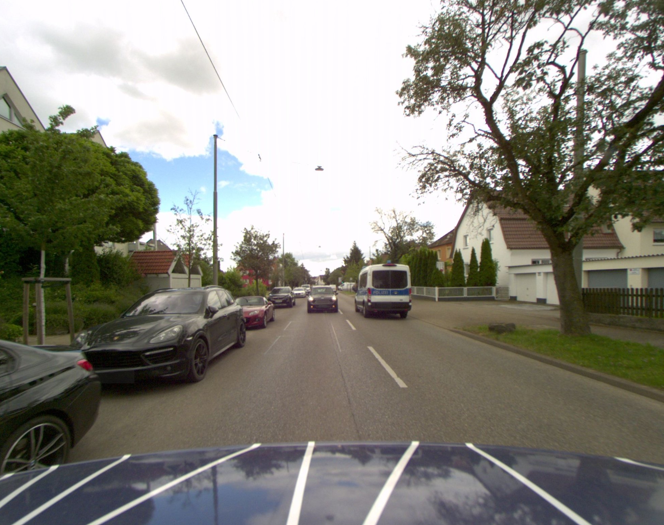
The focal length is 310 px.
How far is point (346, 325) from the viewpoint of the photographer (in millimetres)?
12401

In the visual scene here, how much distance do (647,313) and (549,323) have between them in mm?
2991

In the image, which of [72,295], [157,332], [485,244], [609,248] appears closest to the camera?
[157,332]

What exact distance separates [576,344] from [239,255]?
22576 millimetres

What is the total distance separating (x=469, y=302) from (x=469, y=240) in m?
10.3

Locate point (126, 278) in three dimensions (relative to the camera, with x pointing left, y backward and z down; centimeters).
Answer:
(1022, -1457, 77)

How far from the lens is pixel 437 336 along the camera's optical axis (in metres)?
10.2

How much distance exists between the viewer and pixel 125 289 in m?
14.9

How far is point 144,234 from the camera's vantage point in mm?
15758

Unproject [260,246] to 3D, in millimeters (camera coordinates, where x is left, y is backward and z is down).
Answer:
(5965, -24946, -1232)

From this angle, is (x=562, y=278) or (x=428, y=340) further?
(x=428, y=340)

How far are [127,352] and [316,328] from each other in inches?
319

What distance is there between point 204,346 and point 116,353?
4.70 ft

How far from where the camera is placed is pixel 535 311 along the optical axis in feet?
59.5

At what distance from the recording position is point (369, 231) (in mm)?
26418

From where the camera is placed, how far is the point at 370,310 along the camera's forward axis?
12.9 meters

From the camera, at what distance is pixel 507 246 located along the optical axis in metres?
26.9

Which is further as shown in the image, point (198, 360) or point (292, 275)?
point (292, 275)

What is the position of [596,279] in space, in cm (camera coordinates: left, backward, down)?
(-1440, -1786, 102)

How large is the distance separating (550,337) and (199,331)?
865 cm

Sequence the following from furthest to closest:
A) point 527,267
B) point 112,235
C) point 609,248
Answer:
point 609,248 > point 527,267 > point 112,235

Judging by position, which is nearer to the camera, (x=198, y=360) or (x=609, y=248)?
(x=198, y=360)

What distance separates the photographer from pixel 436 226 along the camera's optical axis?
81.6 ft
